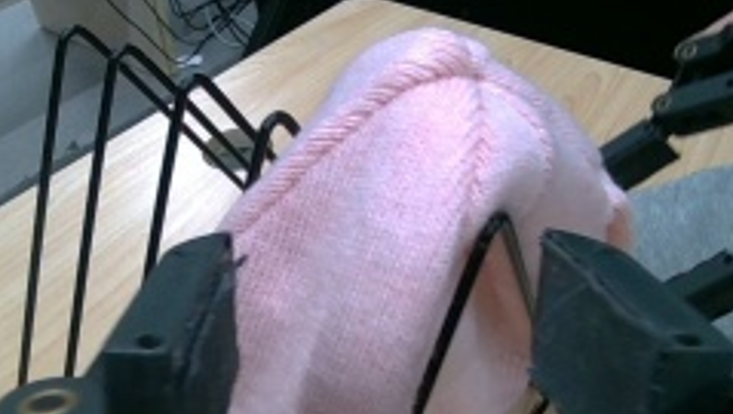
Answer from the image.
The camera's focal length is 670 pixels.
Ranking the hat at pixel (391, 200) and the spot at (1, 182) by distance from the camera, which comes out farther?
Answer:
the spot at (1, 182)
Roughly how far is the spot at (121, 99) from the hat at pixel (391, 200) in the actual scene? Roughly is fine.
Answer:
roughly 159 cm
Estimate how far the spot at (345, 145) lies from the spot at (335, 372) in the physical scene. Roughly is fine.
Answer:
roughly 5 cm
